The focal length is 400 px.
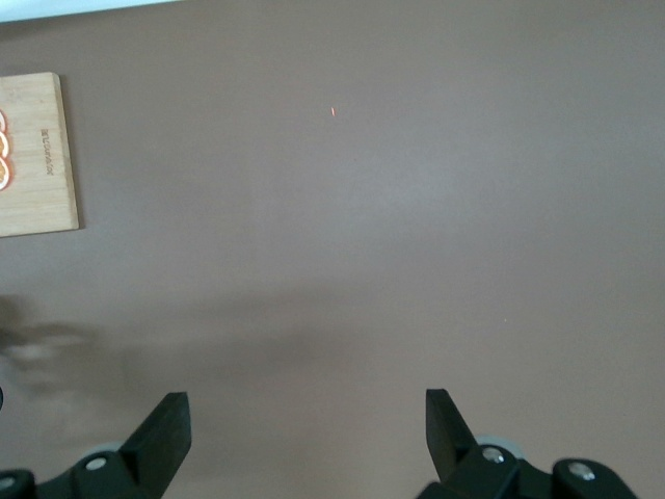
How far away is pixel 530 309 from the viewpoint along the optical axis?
61.5 cm

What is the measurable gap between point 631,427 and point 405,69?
0.652 meters

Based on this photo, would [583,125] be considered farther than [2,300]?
No

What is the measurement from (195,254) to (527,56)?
587mm

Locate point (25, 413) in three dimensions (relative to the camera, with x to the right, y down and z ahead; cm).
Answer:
(-50.5, 26.5, 65.0)

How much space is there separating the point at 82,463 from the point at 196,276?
21.59 inches

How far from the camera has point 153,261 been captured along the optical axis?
2.074ft

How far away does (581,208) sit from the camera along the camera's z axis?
60.5cm

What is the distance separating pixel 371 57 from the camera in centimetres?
60.6

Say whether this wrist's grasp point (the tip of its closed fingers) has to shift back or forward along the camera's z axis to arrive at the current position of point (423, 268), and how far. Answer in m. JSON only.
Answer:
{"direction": "forward", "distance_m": 0.454}

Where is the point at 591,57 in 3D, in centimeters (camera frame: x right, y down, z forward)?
(38.3, -28.9, 59.4)

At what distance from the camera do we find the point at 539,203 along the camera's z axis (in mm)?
607

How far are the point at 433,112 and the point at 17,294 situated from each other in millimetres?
719

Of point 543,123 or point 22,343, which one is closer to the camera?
point 543,123

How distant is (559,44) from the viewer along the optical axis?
595 mm

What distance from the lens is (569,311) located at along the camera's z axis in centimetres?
61.3

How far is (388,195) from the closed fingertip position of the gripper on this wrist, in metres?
0.482

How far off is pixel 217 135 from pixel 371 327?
0.381 meters

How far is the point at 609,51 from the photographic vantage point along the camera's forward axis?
1.944ft

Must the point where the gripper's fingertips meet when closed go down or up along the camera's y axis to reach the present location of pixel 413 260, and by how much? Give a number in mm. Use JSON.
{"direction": "up", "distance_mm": 46}

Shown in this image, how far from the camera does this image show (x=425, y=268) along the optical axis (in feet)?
2.027

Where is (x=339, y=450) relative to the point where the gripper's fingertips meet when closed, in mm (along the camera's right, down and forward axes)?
(17, 257, 472)

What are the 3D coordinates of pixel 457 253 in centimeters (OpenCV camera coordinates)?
(18.7, 0.3, 61.5)

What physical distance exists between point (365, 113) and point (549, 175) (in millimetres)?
293
